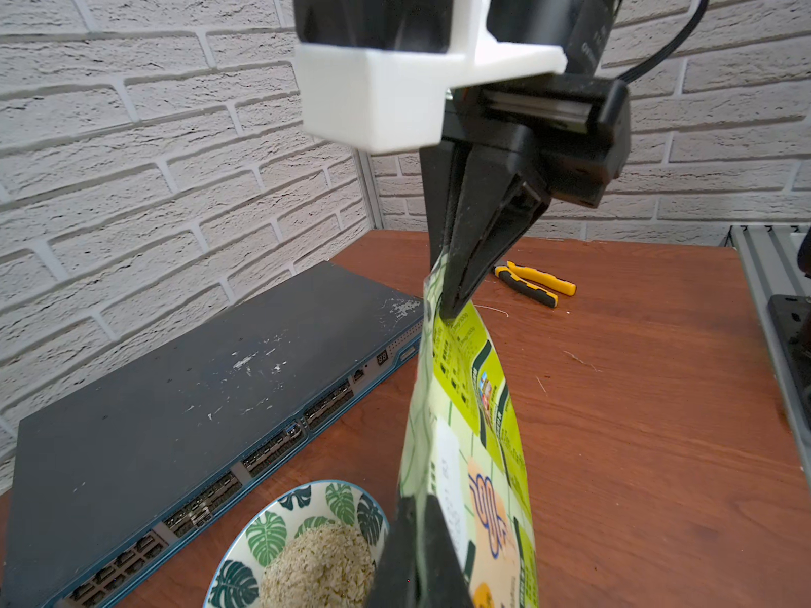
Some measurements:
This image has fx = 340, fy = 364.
1. Is the leaf-patterned bowl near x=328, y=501 leftwards compared to the claw? Write 1 for yes and 0 for no.
1
2. Would the leaf-patterned bowl remain out ahead of the end effector after it moves 0.061 meters forward? Write 1 for yes and 0 for no.
1
